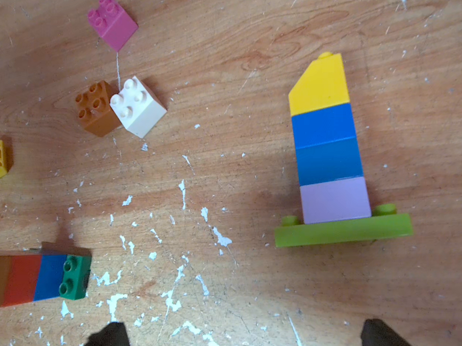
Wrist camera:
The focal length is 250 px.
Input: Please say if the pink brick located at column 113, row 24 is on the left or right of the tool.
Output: left
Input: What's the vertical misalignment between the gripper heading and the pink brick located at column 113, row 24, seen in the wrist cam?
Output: up 11.5 cm
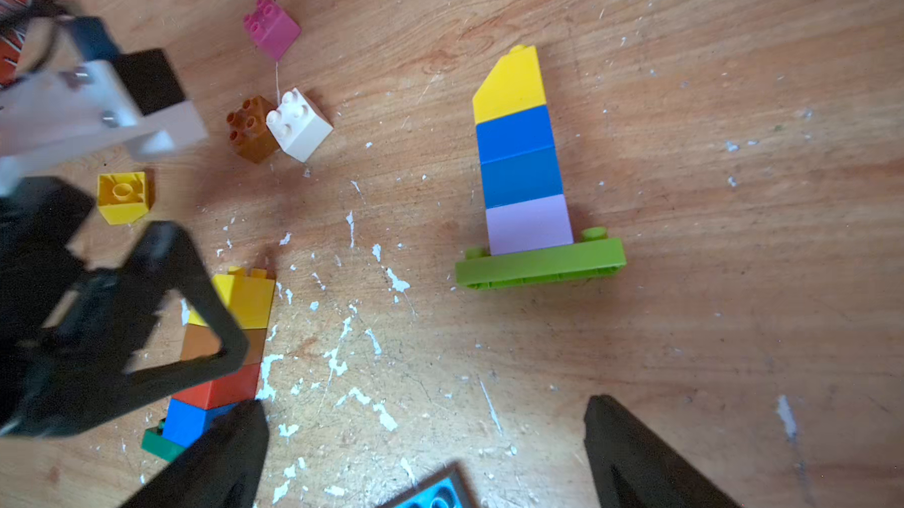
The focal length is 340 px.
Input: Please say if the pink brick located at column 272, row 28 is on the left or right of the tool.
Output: left
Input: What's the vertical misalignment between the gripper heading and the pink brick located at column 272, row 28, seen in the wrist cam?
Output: up 9.6 cm
